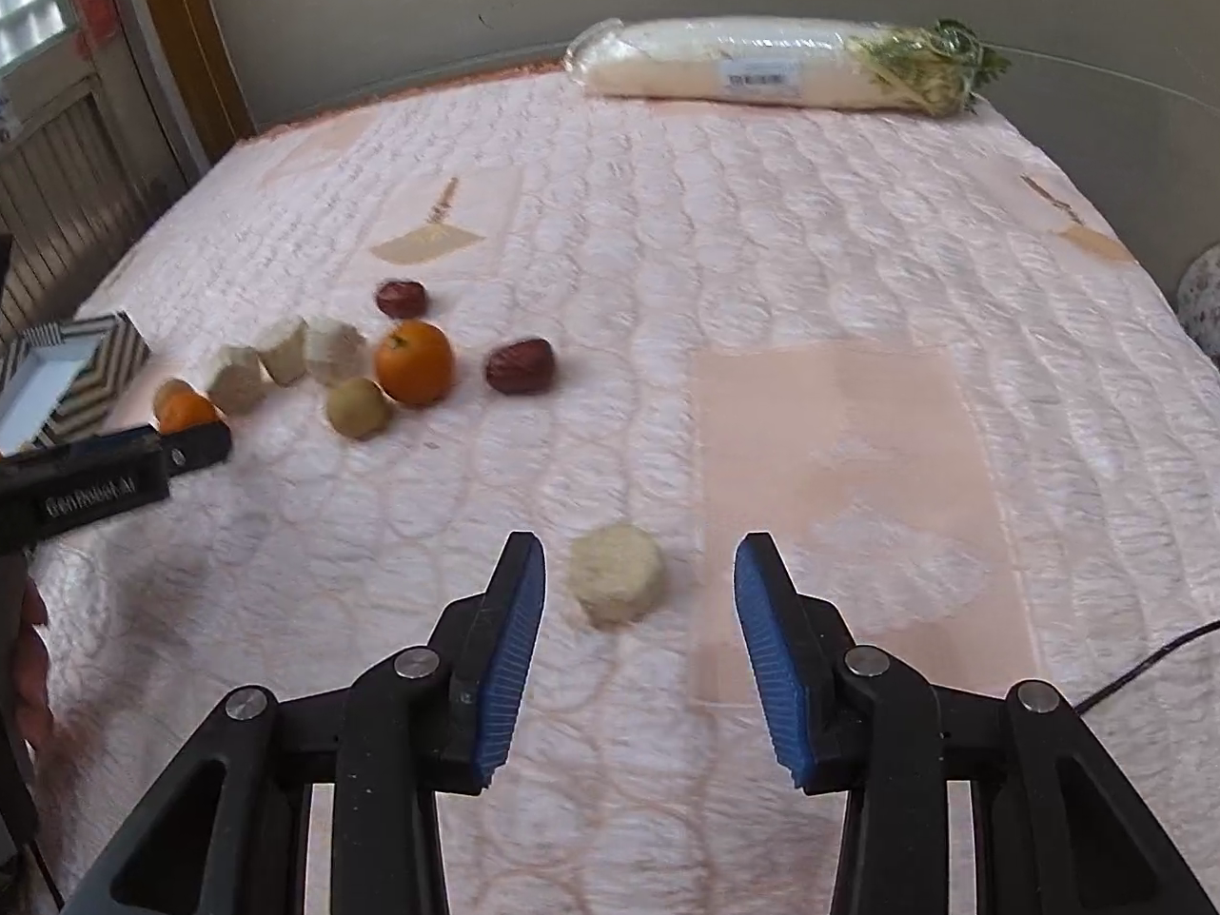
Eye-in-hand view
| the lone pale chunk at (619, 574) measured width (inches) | 1 |
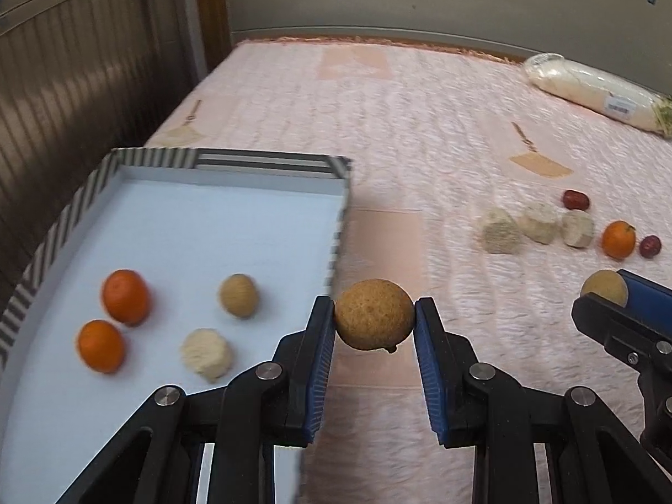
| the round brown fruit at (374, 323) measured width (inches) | 1 |
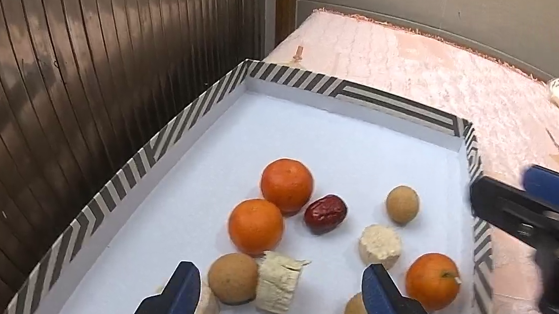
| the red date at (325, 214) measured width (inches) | 1 |
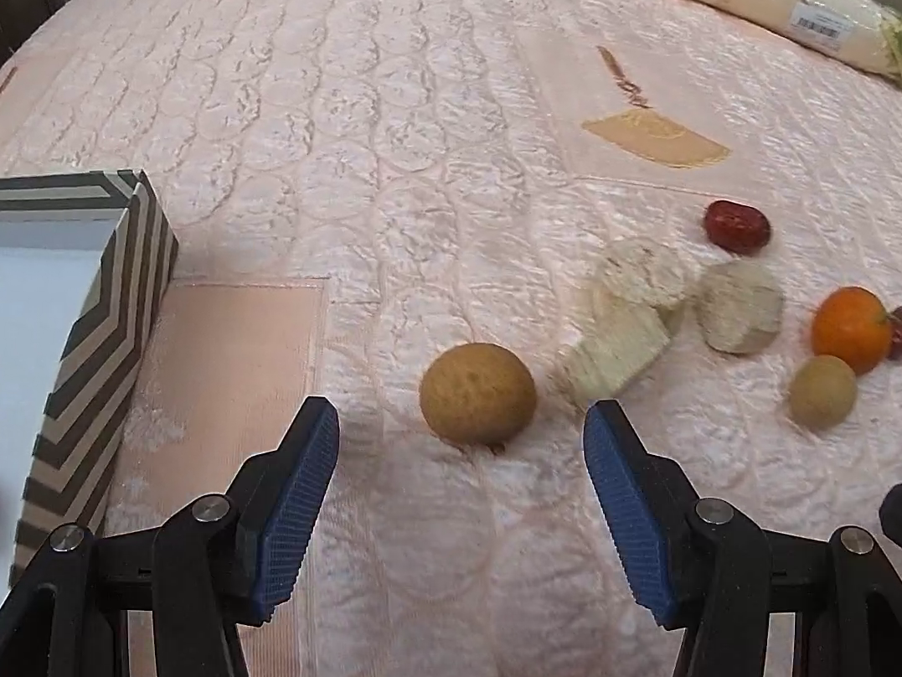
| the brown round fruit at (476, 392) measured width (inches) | 1 |
